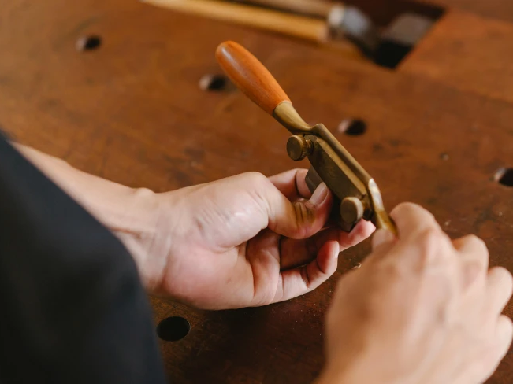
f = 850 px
To fit around the orange wooden handle seen at (250, 75), the fingers should spread 2.1 cm.
A string stretched from the brass tool seen at (309, 142) to the orange wooden handle seen at (250, 75) would measure 6.8 cm.
Looking through the camera, the orange wooden handle seen at (250, 75) is about 54.1 cm away.
